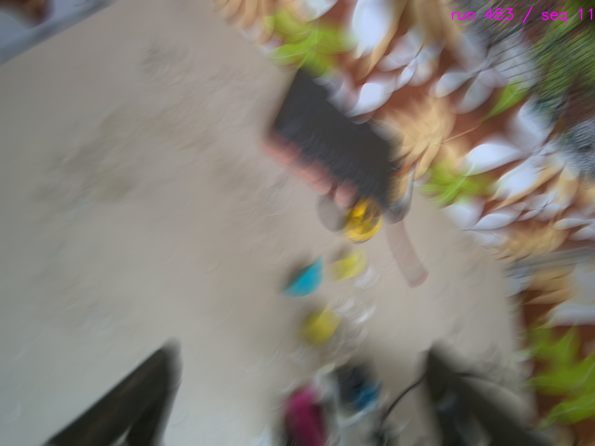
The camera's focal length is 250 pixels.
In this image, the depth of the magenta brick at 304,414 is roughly 31.4 centimeters.
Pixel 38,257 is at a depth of 24.9 centimeters.
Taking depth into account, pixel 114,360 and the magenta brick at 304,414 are 22.3 centimeters apart.
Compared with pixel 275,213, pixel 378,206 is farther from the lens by 7.1 centimeters.
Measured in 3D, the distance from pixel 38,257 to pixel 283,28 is 54.9 centimeters.
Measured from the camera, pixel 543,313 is 71.6 centimeters away.
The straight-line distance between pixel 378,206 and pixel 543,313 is 66.2 centimeters.
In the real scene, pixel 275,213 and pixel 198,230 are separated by 12.1 centimeters, point to point.
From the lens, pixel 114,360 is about 25.3 centimeters away.
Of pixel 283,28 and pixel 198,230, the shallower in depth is pixel 198,230.
